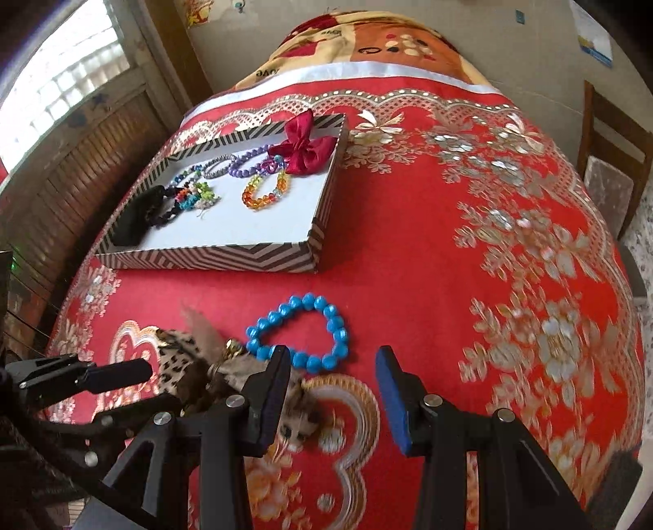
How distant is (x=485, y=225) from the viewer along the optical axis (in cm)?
18.4

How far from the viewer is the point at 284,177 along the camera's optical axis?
0.850 ft

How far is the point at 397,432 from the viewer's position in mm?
73

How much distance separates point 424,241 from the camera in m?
0.187

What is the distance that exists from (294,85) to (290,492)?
0.546 metres

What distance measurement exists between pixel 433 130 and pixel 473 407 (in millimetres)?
334

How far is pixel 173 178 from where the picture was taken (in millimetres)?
348

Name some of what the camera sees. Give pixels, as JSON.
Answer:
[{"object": "patterned blanket", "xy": [367, 49]}, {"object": "blue bracelet", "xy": [300, 332]}, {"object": "wooden shutter wall", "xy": [65, 163]}]

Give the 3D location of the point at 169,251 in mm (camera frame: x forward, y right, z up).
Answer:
(189, -140, 33)

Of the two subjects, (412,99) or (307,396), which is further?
(412,99)

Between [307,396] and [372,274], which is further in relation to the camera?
[372,274]

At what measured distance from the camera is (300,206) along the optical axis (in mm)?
231

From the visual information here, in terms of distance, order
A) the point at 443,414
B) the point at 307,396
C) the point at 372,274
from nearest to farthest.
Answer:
the point at 443,414 < the point at 307,396 < the point at 372,274

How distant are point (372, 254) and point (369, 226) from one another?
3.1 cm

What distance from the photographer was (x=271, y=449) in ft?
0.431

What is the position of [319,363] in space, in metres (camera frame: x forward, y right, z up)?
(0.147, -0.005, -0.044)

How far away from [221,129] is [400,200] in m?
0.382

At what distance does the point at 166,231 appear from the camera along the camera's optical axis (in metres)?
0.267
